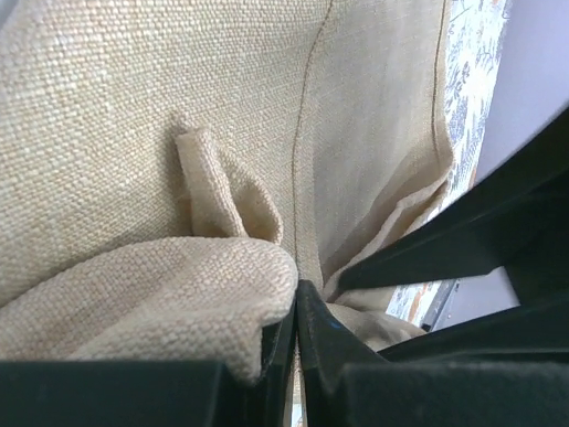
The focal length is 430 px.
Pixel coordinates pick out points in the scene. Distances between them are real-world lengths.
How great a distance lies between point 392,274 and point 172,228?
0.323 feet

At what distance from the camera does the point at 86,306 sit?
2.90 inches

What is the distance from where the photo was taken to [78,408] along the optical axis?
0.03m

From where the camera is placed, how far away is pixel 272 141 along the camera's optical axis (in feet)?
0.43

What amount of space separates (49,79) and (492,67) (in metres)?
0.48

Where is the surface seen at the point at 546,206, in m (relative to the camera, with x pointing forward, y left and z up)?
(0.146, -0.090, 0.002)

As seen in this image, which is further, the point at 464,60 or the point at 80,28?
the point at 464,60

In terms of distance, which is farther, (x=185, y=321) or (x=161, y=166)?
(x=161, y=166)

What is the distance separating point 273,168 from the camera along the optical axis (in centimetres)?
13.5

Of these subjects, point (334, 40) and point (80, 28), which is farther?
point (334, 40)

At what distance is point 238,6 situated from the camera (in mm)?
104

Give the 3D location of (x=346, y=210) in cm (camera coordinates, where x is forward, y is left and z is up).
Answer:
(19.4, -2.8, 0.1)

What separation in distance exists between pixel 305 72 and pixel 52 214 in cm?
9.0

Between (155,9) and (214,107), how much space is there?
0.089 feet

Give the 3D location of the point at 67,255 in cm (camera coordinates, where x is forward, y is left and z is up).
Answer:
(8.0, 4.0, -0.8)

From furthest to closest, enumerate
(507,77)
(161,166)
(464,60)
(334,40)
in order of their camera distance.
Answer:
(507,77)
(464,60)
(334,40)
(161,166)

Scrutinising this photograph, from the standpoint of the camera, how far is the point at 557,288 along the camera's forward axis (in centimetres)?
15.6

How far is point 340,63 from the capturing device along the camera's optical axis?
6.19 inches

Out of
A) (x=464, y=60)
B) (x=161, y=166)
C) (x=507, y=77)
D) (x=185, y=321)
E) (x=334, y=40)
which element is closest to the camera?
(x=185, y=321)

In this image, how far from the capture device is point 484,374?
3.2cm

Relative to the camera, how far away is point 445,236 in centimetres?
15.1

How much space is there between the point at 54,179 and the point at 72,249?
0.046 feet

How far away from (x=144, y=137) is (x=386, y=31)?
0.442 feet
